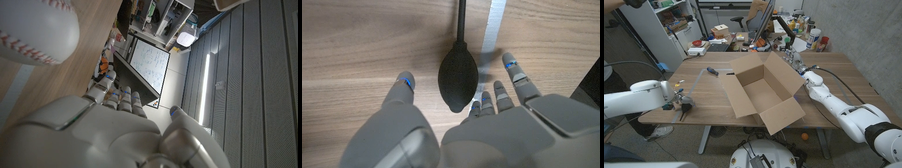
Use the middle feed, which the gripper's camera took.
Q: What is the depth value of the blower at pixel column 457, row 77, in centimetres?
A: 14.4
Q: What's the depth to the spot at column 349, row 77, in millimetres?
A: 176
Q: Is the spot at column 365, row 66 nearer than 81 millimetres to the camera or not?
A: no
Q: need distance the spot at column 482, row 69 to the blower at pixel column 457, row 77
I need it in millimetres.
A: 71
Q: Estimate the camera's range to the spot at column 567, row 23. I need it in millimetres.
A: 176
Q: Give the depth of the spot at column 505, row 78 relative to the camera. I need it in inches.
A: 8.5
